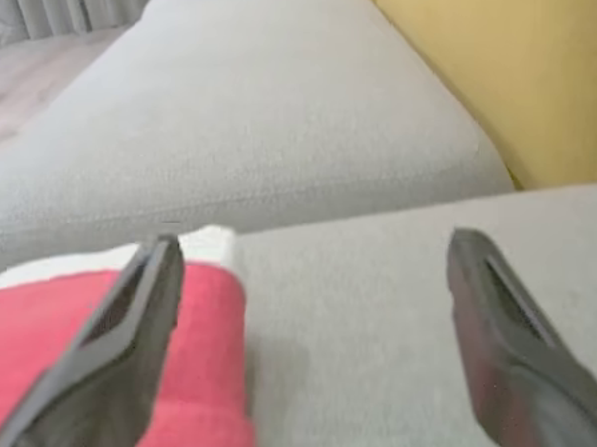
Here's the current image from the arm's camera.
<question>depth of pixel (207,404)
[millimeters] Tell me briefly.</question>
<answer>Looking through the camera, pixel (207,404) is about 237 millimetres away.</answer>
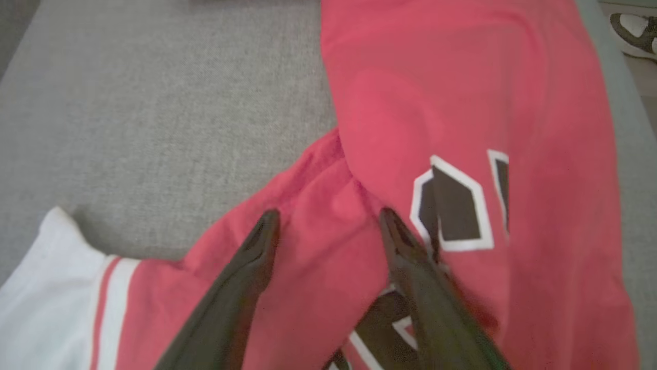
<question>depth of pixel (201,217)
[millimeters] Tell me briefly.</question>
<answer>Looking through the camera, pixel (201,217) is about 125 millimetres away.</answer>
